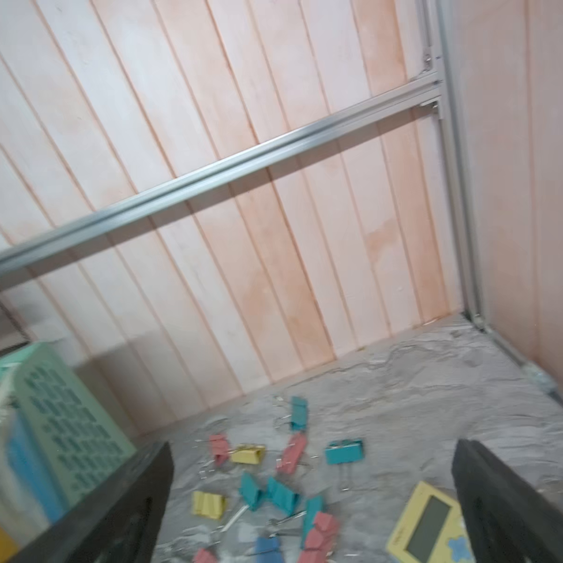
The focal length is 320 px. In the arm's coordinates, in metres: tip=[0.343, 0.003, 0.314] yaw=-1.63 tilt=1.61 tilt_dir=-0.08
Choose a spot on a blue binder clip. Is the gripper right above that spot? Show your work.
Blue binder clip: at (284, 499)
Where the gripper would land: below the image
Offset right in the image ≈ -0.153 m
Offset up in the image ≈ 0.196 m
Image right, in the arm's axes = (cos(yaw), sin(yaw)) = (cos(-1.63), sin(-1.63)) = (-0.059, -0.998)
Image up, in the arm's axes = (-sin(yaw), cos(yaw)) = (0.998, -0.059)
Move = offset right * image right + offset up * image up = -0.153 * (-0.059, -0.998) + 0.196 * (0.998, -0.059) = (0.205, 0.141) m
New position = tip + move = (0.343, 0.003) + (0.205, 0.141) = (0.548, 0.144) m
Length of the move = sqrt(0.205^2 + 0.141^2) = 0.249 m
Lined up (within 0.02 m)? 0.249 >= 0.02, so no
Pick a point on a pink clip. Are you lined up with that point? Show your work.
Pink clip: at (293, 450)
Where the gripper would land: below the image
Offset right in the image ≈ -0.142 m
Offset up in the image ≈ 0.257 m
Image right, in the arm's axes = (cos(yaw), sin(yaw)) = (cos(-1.63), sin(-1.63)) = (-0.059, -0.998)
Image up, in the arm's axes = (-sin(yaw), cos(yaw)) = (0.998, -0.059)
Move = offset right * image right + offset up * image up = -0.142 * (-0.059, -0.998) + 0.257 * (0.998, -0.059) = (0.265, 0.127) m
New position = tip + move = (0.343, 0.003) + (0.265, 0.127) = (0.608, 0.130) m
Length of the move = sqrt(0.265^2 + 0.127^2) = 0.294 m
Lined up (within 0.02 m)? 0.294 >= 0.02, so no
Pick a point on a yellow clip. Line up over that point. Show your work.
Yellow clip: at (209, 505)
Where the gripper would land: below the image
Offset right in the image ≈ -0.263 m
Offset up in the image ≈ 0.210 m
Image right, in the arm's axes = (cos(yaw), sin(yaw)) = (cos(-1.63), sin(-1.63)) = (-0.059, -0.998)
Image up, in the arm's axes = (-sin(yaw), cos(yaw)) = (0.998, -0.059)
Move = offset right * image right + offset up * image up = -0.263 * (-0.059, -0.998) + 0.210 * (0.998, -0.059) = (0.225, 0.250) m
New position = tip + move = (0.343, 0.003) + (0.225, 0.250) = (0.568, 0.253) m
Length of the move = sqrt(0.225^2 + 0.250^2) = 0.336 m
Lined up already (within 0.02 m)? 0.336 >= 0.02, so no
